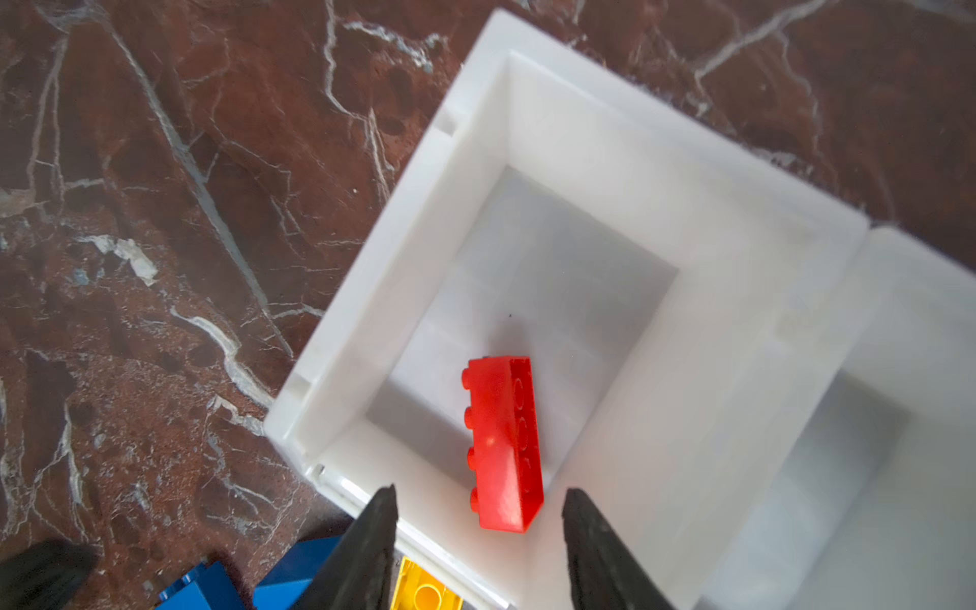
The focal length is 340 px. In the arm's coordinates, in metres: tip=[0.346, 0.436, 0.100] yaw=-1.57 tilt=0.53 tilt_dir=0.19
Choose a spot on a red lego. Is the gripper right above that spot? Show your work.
Red lego: pixel (504, 443)
Going straight down, the gripper lands at: (485, 442)
Gap right in the image: about 0.008 m
Gap up in the image: about 0.000 m
Image right, in the arm's axes = (cos(yaw), sin(yaw)) = (cos(-1.57), sin(-1.57)) = (0.001, -1.000)
Image up, in the arm's axes = (-sin(yaw), cos(yaw)) = (1.000, 0.001)
Move = gap right * image right + gap up * image up = 0.008 * (0.001, -1.000) + 0.000 * (1.000, 0.001) = (0.000, -0.008) m
Goal = tip + move = (0.346, 0.436) + (0.000, -0.008) = (0.346, 0.428) m
Distance to move = sqrt(0.000^2 + (-0.008)^2) = 0.008 m
Lined up (within 0.02 m)? 0.008 < 0.02, so yes
